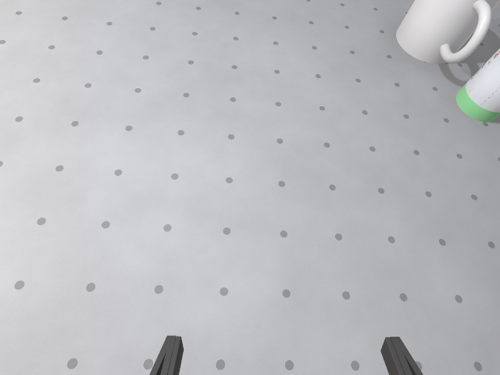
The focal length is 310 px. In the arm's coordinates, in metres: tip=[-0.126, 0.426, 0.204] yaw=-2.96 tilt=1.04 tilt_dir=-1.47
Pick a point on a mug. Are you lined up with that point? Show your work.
Mug: at (444, 29)
Going straight down, the gripper lands at: (247, 346)
Error right in the image ≈ 0.199 m
Error up in the image ≈ 0.298 m
Image right, in the arm's axes = (cos(yaw), sin(yaw)) = (cos(-2.96), sin(-2.96)) = (-0.984, -0.181)
Image up, in the arm's axes = (-sin(yaw), cos(yaw)) = (0.181, -0.984)
Move = error right × image right + error up × image up = 0.199 × (-0.984, -0.181) + 0.298 × (0.181, -0.984) = (-0.142, -0.329) m
Target = tip + move = (-0.126, 0.426) + (-0.142, -0.329) = (-0.268, 0.097) m
Length of the move = √((-0.142)² + (-0.329)²) = 0.358 m
Lined up (within 0.02 m)? 0.358 ≥ 0.02, so no
